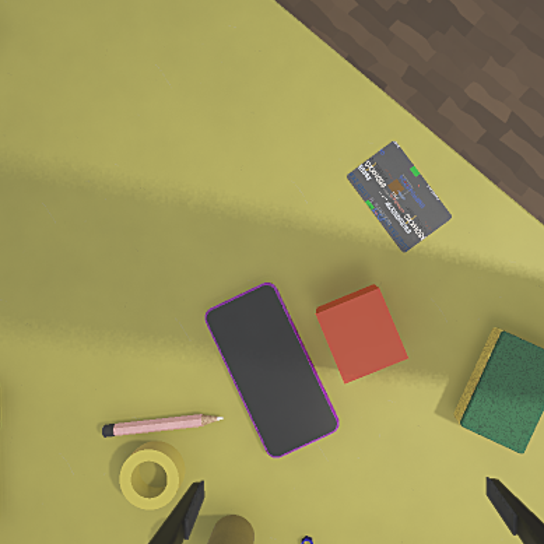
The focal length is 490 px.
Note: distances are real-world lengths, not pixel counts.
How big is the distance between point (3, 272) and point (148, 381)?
0.167m

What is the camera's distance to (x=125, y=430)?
450 millimetres

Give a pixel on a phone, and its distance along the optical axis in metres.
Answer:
(272,369), 0.435 metres

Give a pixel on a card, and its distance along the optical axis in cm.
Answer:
(399,196), 42.2 cm

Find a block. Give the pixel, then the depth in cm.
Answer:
[361, 333], 38.9 cm

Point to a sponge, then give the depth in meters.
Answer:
(508, 390), 0.395 meters

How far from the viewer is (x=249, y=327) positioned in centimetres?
43.6

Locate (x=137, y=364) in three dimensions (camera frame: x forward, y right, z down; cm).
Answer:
(45.7, -12.0, 8.2)

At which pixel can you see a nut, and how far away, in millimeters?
[309, 540], 442 millimeters

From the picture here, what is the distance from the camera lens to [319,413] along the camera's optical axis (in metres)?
0.432

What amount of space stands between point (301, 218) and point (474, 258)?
157mm

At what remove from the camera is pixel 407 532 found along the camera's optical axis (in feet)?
1.434

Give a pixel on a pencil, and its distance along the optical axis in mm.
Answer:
(157, 425), 447 mm

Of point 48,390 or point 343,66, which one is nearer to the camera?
point 343,66

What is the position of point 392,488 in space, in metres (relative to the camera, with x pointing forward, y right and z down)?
(0.437, 0.107, 0.191)

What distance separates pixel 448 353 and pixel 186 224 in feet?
0.850

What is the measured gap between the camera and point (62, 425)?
0.468 m

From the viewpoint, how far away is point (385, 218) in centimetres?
42.5

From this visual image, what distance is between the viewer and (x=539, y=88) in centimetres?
107.4

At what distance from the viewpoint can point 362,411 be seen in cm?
43.6

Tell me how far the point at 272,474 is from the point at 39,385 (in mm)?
226
